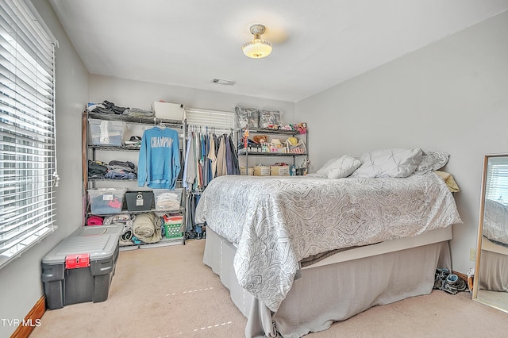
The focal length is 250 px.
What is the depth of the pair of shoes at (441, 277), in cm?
222.9
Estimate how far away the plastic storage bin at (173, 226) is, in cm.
352.9
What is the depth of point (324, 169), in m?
3.172
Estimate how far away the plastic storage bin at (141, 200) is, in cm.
331.6
